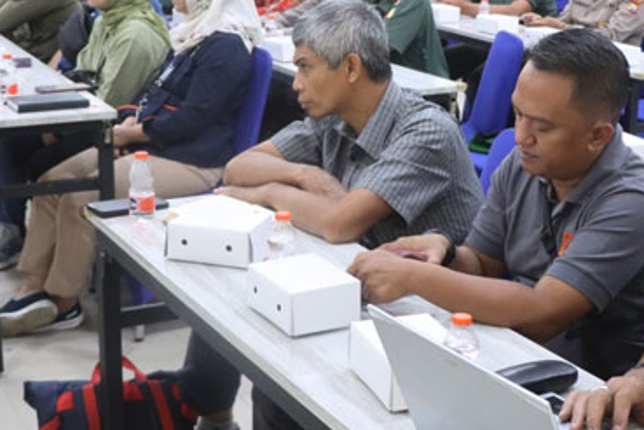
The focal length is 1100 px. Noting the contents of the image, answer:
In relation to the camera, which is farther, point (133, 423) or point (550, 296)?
point (133, 423)

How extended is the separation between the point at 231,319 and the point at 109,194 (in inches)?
63.2

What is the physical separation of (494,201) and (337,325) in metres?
0.47

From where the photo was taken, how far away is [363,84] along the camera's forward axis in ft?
8.03

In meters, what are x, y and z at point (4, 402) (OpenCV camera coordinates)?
(-0.87, 0.52, 3.19)

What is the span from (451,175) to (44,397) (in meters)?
1.00

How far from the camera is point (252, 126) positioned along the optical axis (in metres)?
3.62

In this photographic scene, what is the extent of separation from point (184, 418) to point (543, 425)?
1.53 m

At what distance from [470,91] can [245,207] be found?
159 inches

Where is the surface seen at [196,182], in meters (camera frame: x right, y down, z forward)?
(-0.40, -0.10, 3.55)

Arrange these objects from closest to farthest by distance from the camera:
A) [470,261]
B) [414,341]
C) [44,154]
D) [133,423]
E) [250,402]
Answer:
[414,341] → [470,261] → [133,423] → [250,402] → [44,154]

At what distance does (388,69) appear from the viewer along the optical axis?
2.46 m

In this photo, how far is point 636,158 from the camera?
1.93m

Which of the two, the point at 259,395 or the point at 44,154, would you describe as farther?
the point at 44,154

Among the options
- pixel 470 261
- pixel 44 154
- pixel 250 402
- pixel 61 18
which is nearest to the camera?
pixel 470 261

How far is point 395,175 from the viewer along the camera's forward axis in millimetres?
2296

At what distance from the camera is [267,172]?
255 cm

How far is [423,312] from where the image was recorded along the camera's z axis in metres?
1.88

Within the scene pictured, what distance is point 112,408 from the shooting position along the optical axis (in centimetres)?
240

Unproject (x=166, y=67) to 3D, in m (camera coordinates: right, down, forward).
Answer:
(-0.52, -0.50, 3.77)

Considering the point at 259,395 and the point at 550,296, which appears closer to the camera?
the point at 550,296

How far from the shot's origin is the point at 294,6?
18.4 feet

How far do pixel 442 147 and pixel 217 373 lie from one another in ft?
2.38
